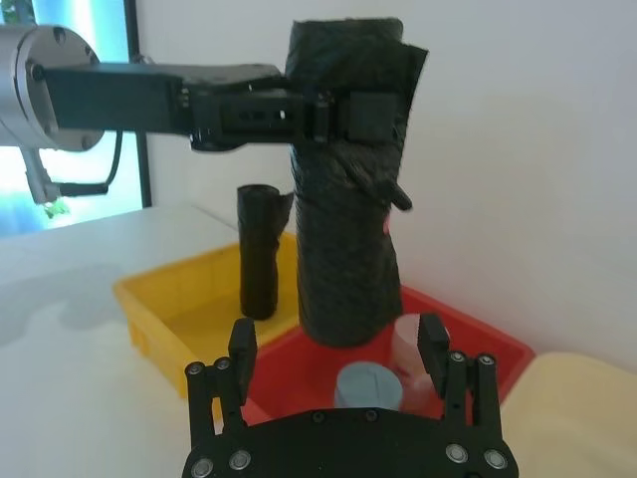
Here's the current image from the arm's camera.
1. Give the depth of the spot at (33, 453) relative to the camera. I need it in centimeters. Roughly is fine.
31 cm
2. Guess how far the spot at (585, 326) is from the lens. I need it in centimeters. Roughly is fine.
38 cm
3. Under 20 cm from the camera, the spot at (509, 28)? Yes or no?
no
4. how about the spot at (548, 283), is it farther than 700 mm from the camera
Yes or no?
no
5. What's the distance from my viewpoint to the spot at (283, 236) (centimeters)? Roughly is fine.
56 cm
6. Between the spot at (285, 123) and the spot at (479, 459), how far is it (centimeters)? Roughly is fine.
13 cm
